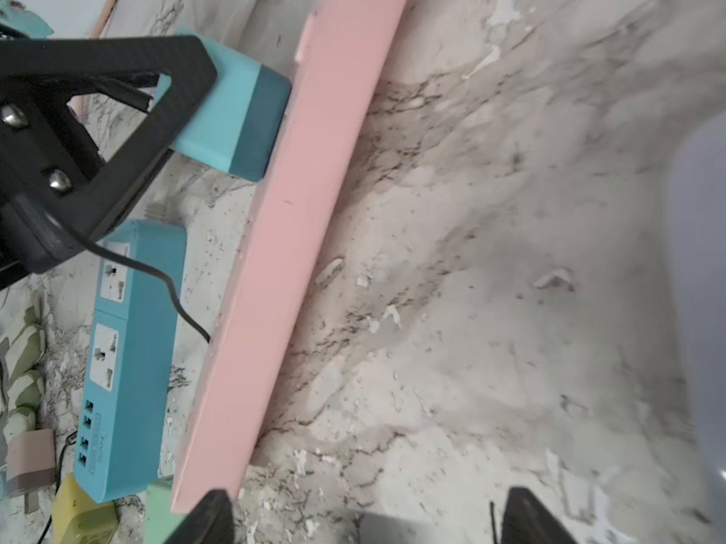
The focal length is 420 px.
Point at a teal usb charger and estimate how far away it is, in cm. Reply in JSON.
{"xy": [233, 120], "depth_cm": 14.9}
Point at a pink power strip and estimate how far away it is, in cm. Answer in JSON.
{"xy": [304, 214], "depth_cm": 15.8}
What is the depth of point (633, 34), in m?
0.126
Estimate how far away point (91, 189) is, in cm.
13.4
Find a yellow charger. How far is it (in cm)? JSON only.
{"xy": [84, 531], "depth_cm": 27.3}
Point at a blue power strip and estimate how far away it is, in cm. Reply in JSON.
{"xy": [132, 356], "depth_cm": 24.9}
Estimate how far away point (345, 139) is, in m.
0.157
